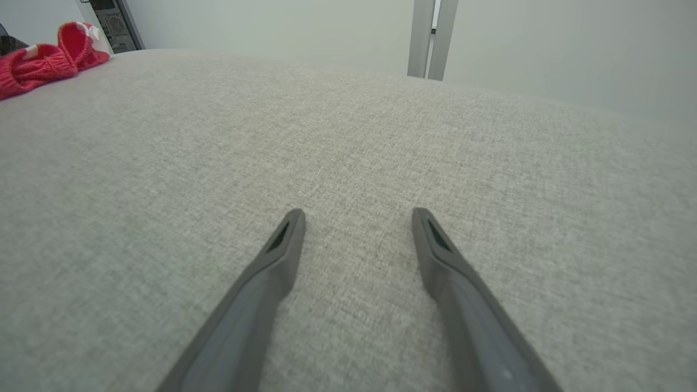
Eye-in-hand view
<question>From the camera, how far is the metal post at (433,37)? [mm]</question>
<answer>about 516 mm</answer>
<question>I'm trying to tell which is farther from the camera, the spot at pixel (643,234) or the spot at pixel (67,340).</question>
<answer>the spot at pixel (643,234)</answer>
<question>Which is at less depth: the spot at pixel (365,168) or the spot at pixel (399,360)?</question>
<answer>the spot at pixel (399,360)</answer>
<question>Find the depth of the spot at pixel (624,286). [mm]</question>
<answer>about 83 mm</answer>
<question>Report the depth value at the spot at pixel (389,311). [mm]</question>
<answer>about 80 mm</answer>
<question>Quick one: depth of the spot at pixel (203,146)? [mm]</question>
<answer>about 151 mm</answer>
